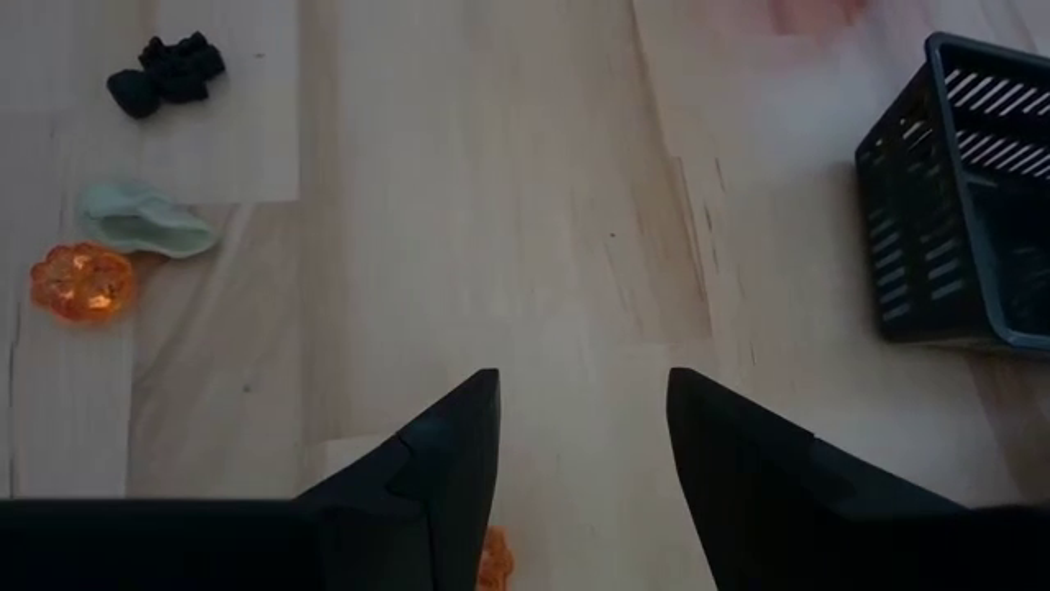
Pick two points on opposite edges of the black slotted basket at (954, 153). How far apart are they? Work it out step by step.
Real size ≈ 10.7 cm
Opposite edges: (952, 35), (952, 343)
Size in the image = 343 - 35 = 308 px
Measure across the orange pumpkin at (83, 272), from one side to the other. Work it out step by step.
Real size ≈ 2.2 cm
Opposite edges: (83, 243), (83, 320)
Size in the image = 320 - 243 = 77 px
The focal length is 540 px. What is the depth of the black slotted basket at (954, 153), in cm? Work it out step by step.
Distance from the camera = focal length · real size / size in the image = 540 · 10.7 / 308 = 18.8 cm
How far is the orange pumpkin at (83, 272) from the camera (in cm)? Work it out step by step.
Distance from the camera = focal length · real size / size in the image = 540 · 2.2 / 77 = 15.4 cm
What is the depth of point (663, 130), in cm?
21.7
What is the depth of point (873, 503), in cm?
5.7
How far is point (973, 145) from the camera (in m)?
0.221
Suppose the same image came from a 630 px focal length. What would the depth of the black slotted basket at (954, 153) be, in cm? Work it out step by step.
Distance from the camera = focal length · real size / size in the image = 630 · 10.7 / 308 = 21.9 cm
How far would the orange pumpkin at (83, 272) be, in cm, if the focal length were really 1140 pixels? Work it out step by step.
Distance from the camera = focal length · real size / size in the image = 1140 · 2.2 / 77 = 32.6 cm
